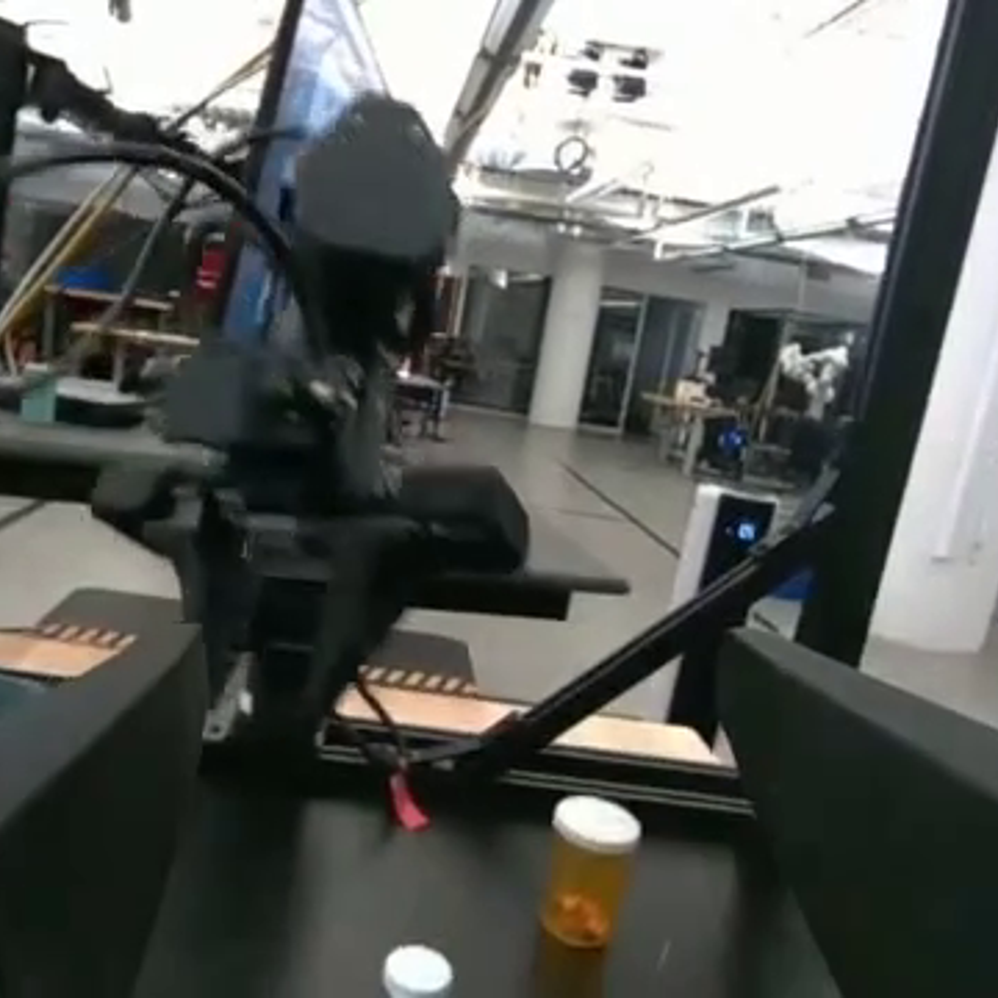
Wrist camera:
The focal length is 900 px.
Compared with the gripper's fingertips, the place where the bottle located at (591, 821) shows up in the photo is lower.
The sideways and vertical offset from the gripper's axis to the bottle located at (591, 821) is 9.8 centimeters right and 26.8 centimeters down.
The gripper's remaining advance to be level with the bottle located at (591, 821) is 29.8 centimeters.
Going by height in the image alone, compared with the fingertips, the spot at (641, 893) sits lower.
